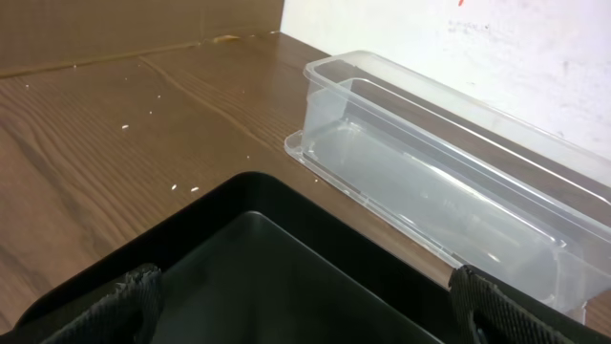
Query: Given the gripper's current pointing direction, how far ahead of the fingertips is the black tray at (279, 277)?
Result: 10.8cm from the fingertips.
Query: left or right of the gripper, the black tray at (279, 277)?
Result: Left, that's it.
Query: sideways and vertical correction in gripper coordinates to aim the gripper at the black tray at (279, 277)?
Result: It's 2.1cm left and 10.6cm down in the gripper's frame.
